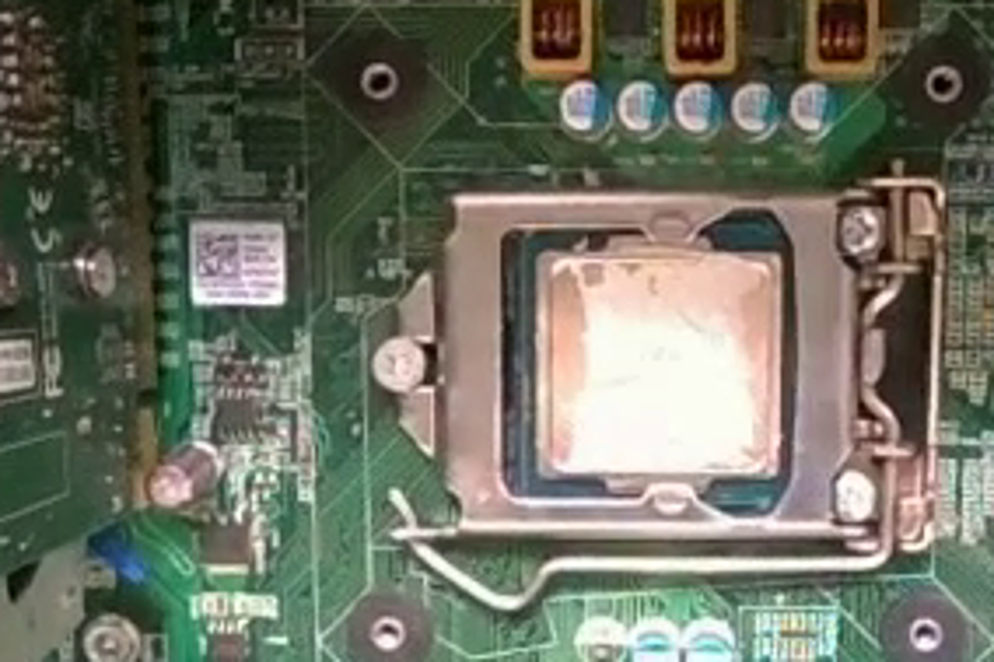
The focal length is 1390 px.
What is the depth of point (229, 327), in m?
0.190
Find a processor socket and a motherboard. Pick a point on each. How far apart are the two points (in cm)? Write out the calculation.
Processor socket: pixel (694, 376), depth ≈ 18.5 cm
Motherboard: pixel (498, 173), depth ≈ 18.6 cm
Offset across the image ≈ 3.8 cm
Depth offset = 18.6 − 18.5 = 0.1 cm
Distance = √(offset across the image² + depth offset²) = √(3.8² + 0.1²) = 3.8 cm
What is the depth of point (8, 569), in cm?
14.7
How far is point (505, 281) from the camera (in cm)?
18.5
